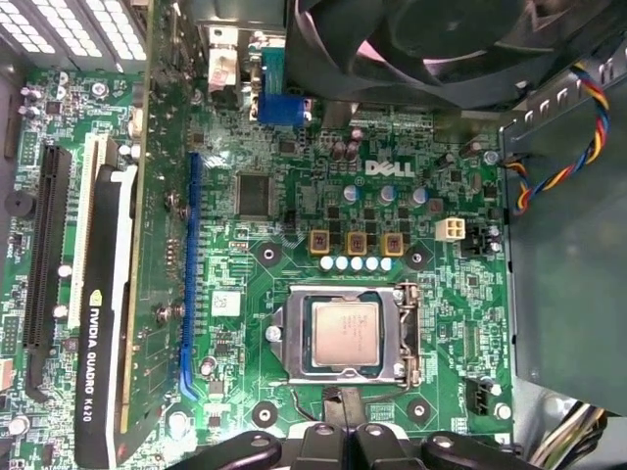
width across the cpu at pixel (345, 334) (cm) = 3.2
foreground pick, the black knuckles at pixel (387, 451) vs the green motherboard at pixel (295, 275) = black knuckles
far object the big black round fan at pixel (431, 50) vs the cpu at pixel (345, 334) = cpu
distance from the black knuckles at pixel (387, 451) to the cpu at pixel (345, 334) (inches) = 3.6
